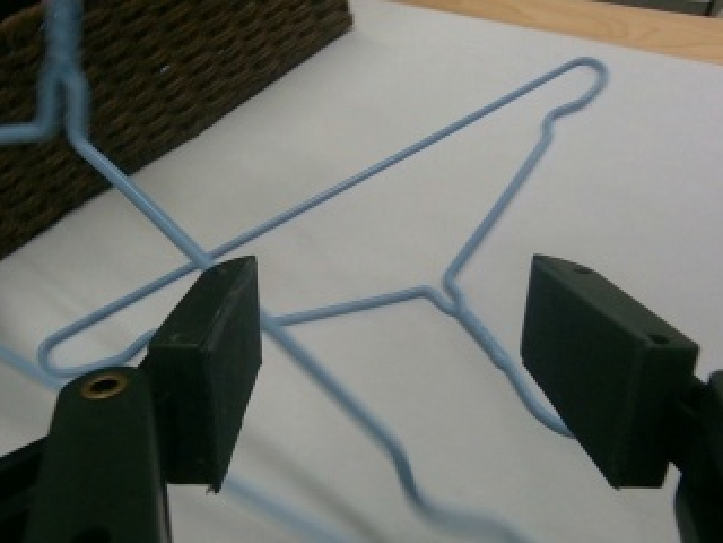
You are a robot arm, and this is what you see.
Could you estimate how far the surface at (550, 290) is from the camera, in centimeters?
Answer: 9.6 centimeters
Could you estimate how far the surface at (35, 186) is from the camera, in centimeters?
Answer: 32.1 centimeters
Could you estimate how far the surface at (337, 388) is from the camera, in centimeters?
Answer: 22.3 centimeters
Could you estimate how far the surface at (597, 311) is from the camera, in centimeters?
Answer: 8.2 centimeters
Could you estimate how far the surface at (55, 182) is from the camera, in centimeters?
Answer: 32.8 centimeters
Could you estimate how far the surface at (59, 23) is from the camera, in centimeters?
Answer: 28.8 centimeters
